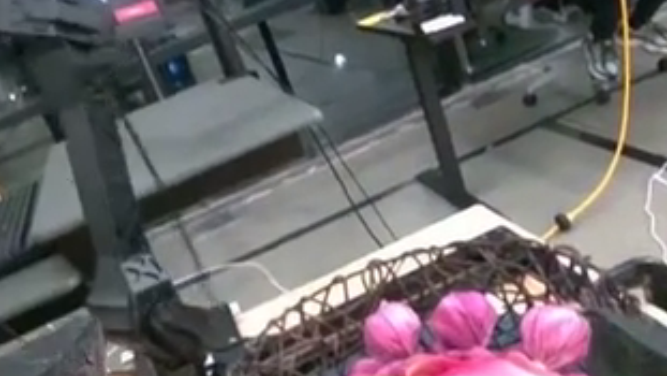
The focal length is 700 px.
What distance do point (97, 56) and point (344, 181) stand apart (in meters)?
2.810

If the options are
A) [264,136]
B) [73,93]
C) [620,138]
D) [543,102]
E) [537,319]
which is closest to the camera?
[537,319]

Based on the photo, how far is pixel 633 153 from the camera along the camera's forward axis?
2780mm

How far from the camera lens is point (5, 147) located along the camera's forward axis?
3.489 m

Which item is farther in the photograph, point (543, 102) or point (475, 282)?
point (543, 102)

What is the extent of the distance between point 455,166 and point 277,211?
3.094 ft

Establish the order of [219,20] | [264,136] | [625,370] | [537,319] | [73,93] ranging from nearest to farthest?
[625,370] → [537,319] → [73,93] → [264,136] → [219,20]

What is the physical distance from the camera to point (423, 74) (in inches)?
104.45

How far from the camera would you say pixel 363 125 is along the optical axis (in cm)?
380.9

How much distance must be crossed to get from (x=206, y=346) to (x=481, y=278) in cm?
26.9

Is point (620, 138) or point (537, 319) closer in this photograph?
point (537, 319)

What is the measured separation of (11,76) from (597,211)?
2235mm

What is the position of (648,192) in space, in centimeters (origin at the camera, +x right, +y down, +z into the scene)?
(109.2, 1.8, 248.1)

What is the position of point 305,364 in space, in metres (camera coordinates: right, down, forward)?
(-0.027, 0.165, 0.643)

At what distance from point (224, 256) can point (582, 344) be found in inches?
106.26

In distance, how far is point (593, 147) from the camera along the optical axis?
293.3 centimetres

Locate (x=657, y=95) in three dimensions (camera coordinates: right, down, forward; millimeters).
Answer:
(1436, -406, 3196)

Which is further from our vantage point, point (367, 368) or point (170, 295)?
point (170, 295)

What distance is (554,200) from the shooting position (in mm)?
2625

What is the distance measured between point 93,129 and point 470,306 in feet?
1.163

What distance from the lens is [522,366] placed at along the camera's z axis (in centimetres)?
39.3

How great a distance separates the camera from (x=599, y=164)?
277.7cm

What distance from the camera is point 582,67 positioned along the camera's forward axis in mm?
3567
